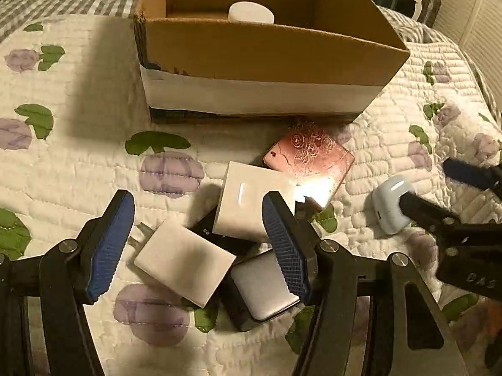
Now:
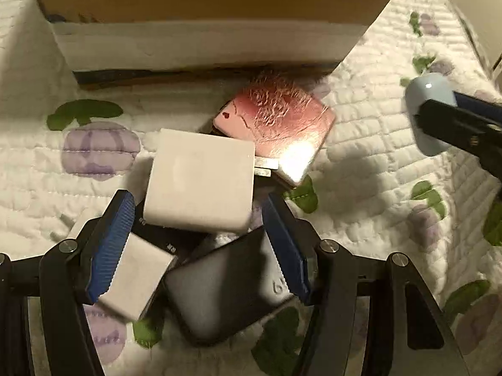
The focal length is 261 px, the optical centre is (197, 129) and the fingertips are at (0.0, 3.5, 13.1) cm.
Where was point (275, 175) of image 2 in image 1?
[307, 201]
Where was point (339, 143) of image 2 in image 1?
[355, 180]
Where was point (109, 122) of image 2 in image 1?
[179, 152]
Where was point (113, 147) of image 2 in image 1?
[183, 173]
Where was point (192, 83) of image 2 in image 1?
[243, 125]
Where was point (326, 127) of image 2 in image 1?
[346, 167]
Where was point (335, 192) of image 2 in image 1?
[351, 218]
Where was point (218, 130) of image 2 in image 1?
[267, 165]
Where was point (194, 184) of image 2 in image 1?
[251, 206]
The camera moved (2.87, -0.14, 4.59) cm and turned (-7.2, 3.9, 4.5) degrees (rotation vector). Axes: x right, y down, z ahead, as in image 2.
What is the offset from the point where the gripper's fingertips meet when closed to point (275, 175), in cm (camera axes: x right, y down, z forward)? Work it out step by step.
Same point in image 1: (307, 201)
Lens distortion: too large to triangulate
Depth by eye ≈ 14.6 cm
Right of the camera ≈ 4.6 cm
Down from the camera ≈ 2.7 cm
Offset = (right, down, depth) - fingertips = (4.6, 2.7, 14.6) - (0.0, 3.5, 13.1) = (4.6, -0.8, 1.5) cm
Between the fingers? no
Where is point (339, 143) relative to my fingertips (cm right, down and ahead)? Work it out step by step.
Same point in image 1: (355, 180)
Lens distortion: too large to triangulate
Depth by eye ≈ 16.6 cm
Right of the camera ≈ 10.2 cm
Down from the camera ≈ 1.0 cm
Offset = (right, down, depth) - fingertips = (10.2, 1.0, 16.6) - (0.0, 3.5, 13.1) = (10.2, -2.5, 3.5) cm
Between the fingers? no
